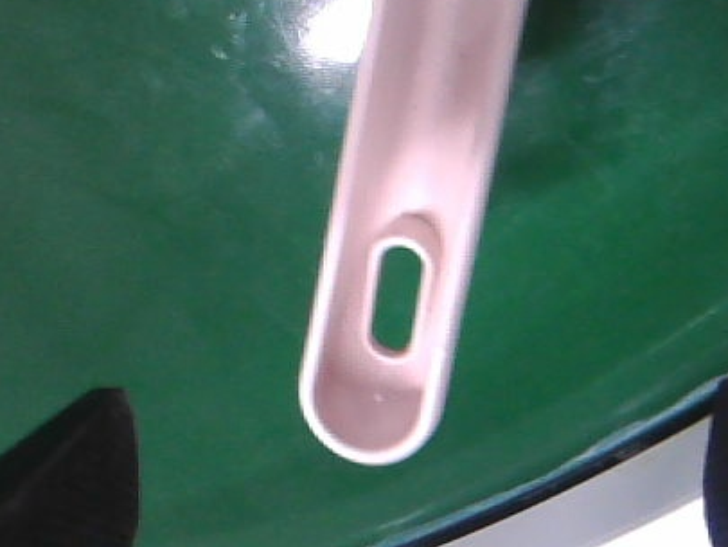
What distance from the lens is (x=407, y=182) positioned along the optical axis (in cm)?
18.7

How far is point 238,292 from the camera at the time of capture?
0.31 metres

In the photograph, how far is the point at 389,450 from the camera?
0.19m

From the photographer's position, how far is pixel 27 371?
366 millimetres

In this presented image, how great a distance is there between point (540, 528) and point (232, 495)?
132 millimetres

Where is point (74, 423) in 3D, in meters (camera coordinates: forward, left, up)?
(0.107, 0.033, -0.017)

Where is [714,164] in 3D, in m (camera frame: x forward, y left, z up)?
(0.236, -0.096, 0.030)

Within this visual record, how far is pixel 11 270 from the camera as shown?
0.34m

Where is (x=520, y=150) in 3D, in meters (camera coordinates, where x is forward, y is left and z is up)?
(0.251, -0.045, 0.035)

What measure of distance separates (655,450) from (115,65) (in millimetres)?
208

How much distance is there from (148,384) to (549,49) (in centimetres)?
20.3

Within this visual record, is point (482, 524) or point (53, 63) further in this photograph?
point (482, 524)

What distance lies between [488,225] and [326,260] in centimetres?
9.6

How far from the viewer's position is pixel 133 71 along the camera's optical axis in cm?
27.8

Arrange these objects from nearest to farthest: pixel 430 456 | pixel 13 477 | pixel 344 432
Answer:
pixel 13 477 → pixel 344 432 → pixel 430 456

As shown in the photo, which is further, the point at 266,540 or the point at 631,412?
the point at 266,540

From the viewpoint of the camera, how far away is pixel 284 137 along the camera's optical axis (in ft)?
0.90

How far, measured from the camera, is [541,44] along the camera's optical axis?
0.23 m

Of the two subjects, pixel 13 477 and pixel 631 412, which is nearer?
pixel 13 477

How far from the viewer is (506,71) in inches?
6.53

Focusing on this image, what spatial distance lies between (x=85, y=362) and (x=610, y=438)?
0.652ft

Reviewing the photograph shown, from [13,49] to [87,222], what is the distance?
0.204ft

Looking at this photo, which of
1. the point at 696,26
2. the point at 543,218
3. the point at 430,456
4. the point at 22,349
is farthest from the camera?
the point at 22,349
